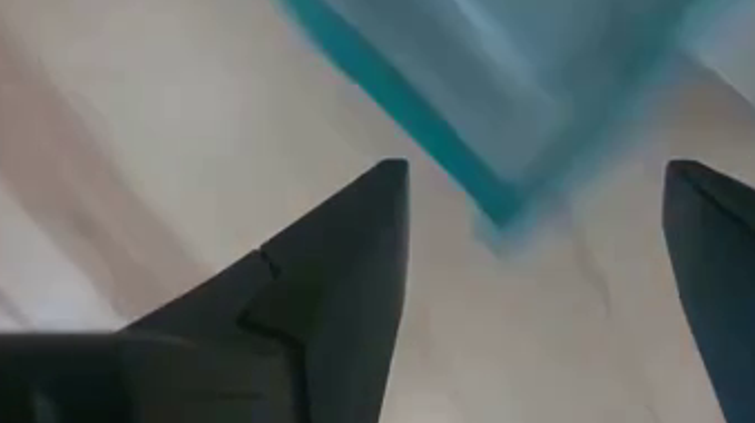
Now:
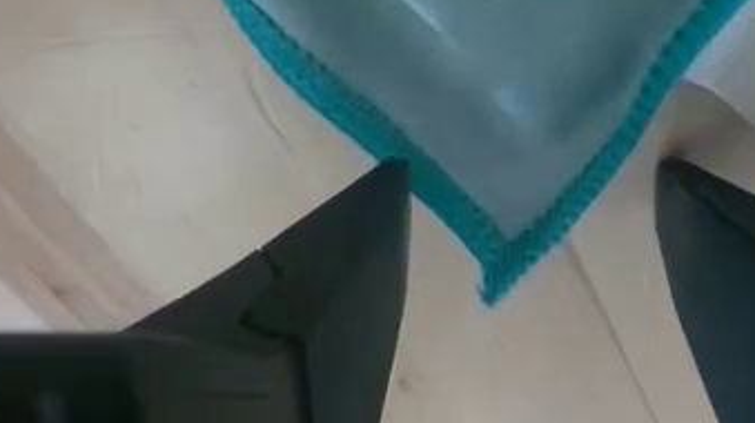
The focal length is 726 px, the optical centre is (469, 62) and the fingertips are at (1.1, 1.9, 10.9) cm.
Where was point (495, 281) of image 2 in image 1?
[498, 230]
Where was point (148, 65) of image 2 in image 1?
[181, 17]
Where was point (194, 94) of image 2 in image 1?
[225, 46]
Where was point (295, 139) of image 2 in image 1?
[320, 92]
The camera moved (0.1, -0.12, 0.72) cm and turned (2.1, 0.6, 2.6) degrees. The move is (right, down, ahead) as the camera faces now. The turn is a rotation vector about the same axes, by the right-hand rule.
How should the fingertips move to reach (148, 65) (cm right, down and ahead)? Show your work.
Match in image 1: (181, 17)
Lens distortion: small
Corrected for the turn = (181, 17) rotated by (-2.1, -0.6, -2.6) degrees = (171, 57)
Disparity in x = 171 - 148 = 23 px
Pixels from centre = 171 - 469 = -298 px
Depth = (focal length × move right - pixels from centre × move ahead) / disparity = (726 × 0.1 - (-298) × 0.72) / 23 = (72.6 - (-214.56)) / 23 = 287.16 / 23 = 12.5 cm
Right of the camera = (x - centre x) × depth / focal length = (148 - 469) × 12.5 / 726 = -5.5 cm
Down from the camera = (y - centre y) × depth / focal length = (65 - 62) × 12.5 / 726 = 0.1 cm
Offset = (right, down, depth) - fingertips = (-5.5, 0.1, 12.5) - (1.1, 1.9, 10.9) = (-6.6, -1.8, 1.6) cm
If I closed now, would that point be between the fingertips? no
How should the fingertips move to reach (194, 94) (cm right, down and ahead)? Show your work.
Match in image 1: (225, 46)
Lens distortion: small
Corrected for the turn = (225, 46) rotated by (-2.1, -0.6, -2.6) degrees = (217, 84)
Disparity in x = 217 - 194 = 23 px
Pixels from centre = 217 - 469 = -252 px
Depth = (focal length × move right - pixels from centre × move ahead) / disparity = (726 × 0.1 - (-252) × 0.72) / 23 = (72.6 - (-181.44)) / 23 = 254.04 / 23 = 11.0 cm
Right of the camera = (x - centre x) × depth / focal length = (194 - 469) × 11.0 / 726 = -4.2 cm
Down from the camera = (y - centre y) × depth / focal length = (94 - 62) × 11.0 / 726 = 0.5 cm
Offset = (right, down, depth) - fingertips = (-4.2, 0.5, 11.0) - (1.1, 1.9, 10.9) = (-5.3, -1.4, 0.1) cm
If I closed now, would that point be between the fingertips? no
